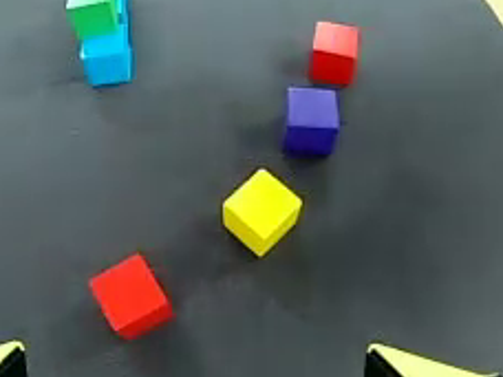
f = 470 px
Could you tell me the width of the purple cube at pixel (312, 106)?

3.2 cm

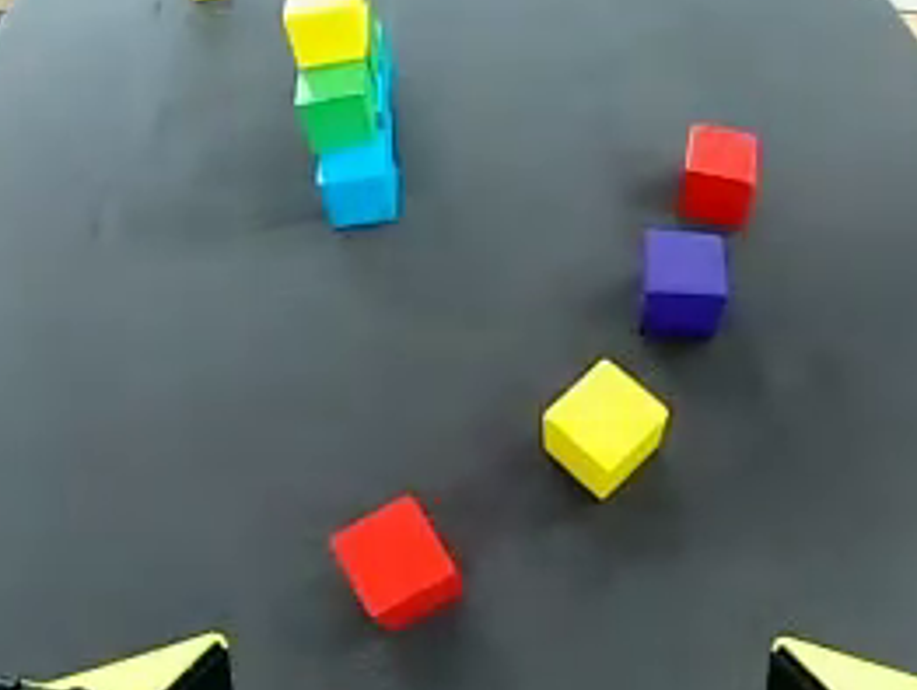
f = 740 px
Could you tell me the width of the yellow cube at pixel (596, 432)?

3.6 cm

